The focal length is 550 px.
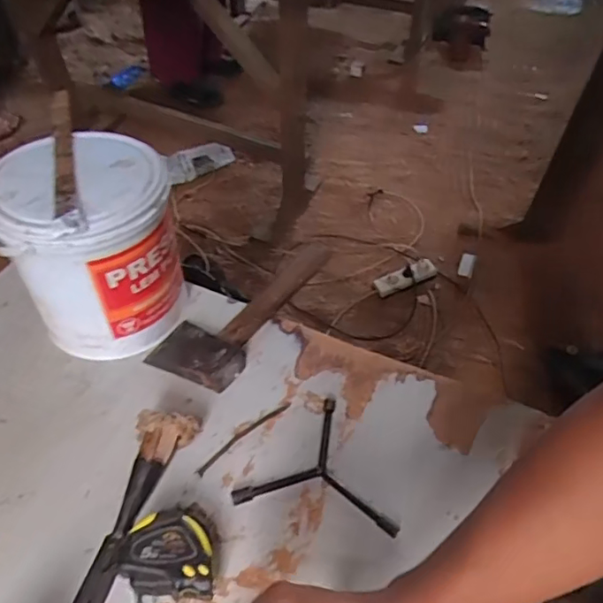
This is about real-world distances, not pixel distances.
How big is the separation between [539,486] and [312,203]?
1.587 m

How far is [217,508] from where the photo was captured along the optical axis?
543 mm

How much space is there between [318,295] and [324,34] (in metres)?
1.267

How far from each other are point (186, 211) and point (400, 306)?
0.866 m

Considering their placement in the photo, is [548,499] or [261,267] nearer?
[548,499]

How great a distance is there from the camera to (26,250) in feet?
1.711

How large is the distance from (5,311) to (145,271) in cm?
23.8

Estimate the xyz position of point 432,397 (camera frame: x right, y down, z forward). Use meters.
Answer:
(0.153, 0.111, 0.633)

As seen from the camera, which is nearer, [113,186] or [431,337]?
[113,186]

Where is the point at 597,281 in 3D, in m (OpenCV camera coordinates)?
(0.849, -0.058, 1.549)

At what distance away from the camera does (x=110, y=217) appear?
0.521 meters

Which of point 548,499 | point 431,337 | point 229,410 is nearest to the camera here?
point 548,499

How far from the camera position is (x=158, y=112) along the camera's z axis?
187.2 centimetres

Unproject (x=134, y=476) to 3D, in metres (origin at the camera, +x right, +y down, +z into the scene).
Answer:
(-0.160, 0.168, 0.535)

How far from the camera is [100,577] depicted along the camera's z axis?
484 millimetres

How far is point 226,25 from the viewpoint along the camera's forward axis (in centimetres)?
137.5

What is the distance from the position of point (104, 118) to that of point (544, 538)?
6.169 ft

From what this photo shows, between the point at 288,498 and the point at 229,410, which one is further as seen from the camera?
the point at 229,410

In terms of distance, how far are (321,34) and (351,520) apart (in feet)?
7.245

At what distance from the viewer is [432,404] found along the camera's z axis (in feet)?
2.060

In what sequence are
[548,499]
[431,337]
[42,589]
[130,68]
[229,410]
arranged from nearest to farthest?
[548,499] < [42,589] < [229,410] < [431,337] < [130,68]

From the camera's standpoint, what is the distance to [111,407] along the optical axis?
62.2 centimetres

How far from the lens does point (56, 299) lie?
22.84 inches
